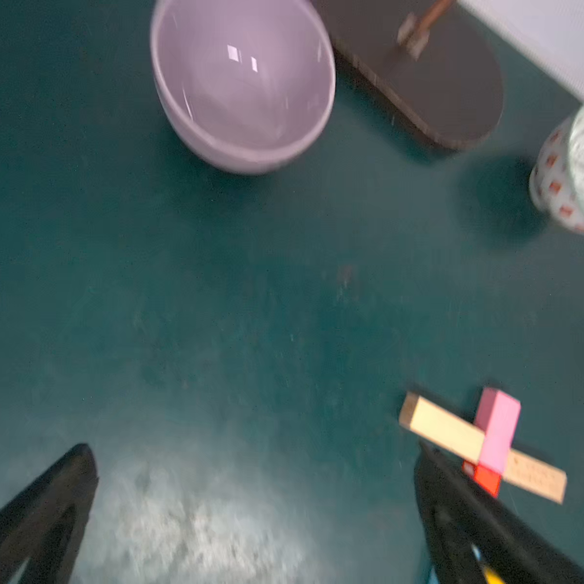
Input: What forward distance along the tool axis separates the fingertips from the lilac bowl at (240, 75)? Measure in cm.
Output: 21.9 centimeters.
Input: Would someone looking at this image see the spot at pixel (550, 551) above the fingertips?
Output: No.
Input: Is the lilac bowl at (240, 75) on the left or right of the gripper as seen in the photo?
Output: Left.
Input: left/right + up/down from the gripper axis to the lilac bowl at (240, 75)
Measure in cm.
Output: Left by 1.0 centimeters and up by 10.9 centimeters.
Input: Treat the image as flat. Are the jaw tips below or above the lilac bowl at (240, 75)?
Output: Below.
